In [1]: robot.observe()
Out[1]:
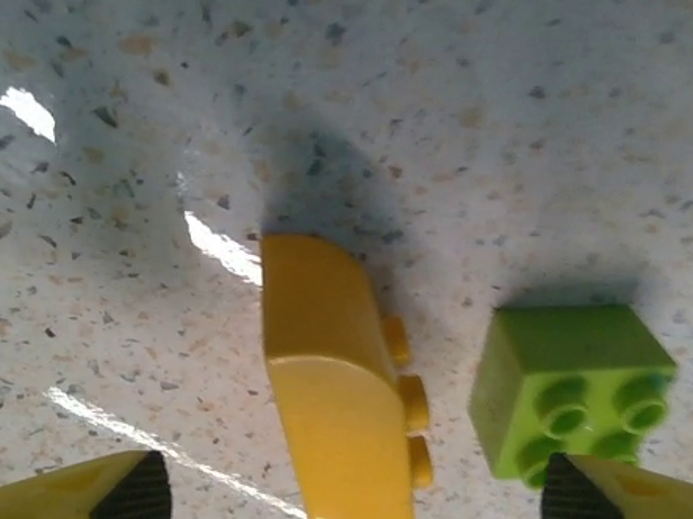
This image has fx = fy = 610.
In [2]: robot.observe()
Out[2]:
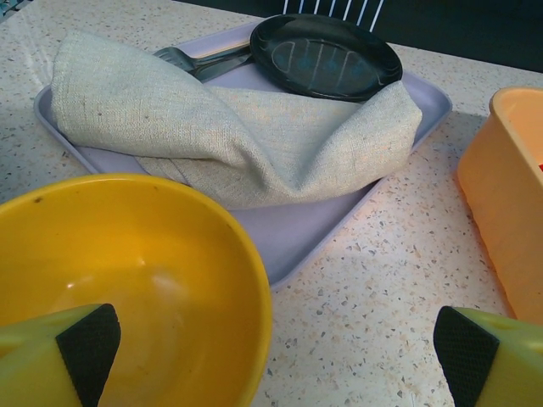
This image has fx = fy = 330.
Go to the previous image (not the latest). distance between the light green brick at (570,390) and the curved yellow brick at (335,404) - 5cm
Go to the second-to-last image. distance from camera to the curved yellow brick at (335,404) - 9cm
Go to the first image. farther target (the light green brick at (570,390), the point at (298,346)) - the light green brick at (570,390)
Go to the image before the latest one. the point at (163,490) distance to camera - 9cm
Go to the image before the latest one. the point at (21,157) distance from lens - 10cm
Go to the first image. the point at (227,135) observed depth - 10cm
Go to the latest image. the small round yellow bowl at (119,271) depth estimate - 16cm
